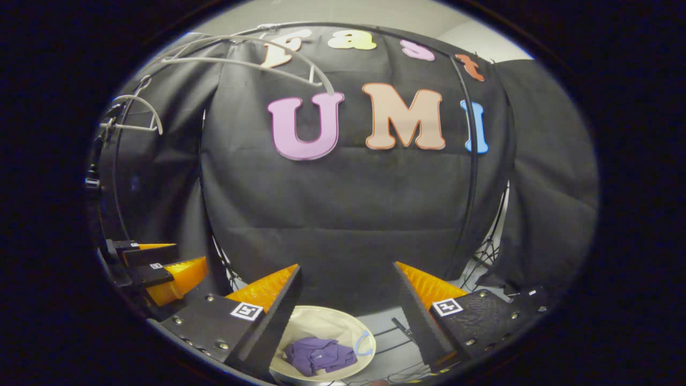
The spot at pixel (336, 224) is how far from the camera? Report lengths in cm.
Roughly 65.8 cm.

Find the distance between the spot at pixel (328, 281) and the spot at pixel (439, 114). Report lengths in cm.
Roughly 100.0 cm.

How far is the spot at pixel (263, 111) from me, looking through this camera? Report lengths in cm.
About 55.1 cm from the camera.

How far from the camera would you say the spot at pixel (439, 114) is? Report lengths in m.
Somewhere near 0.559 m.

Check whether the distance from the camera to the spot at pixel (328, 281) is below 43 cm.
no

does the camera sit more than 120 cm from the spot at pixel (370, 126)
no

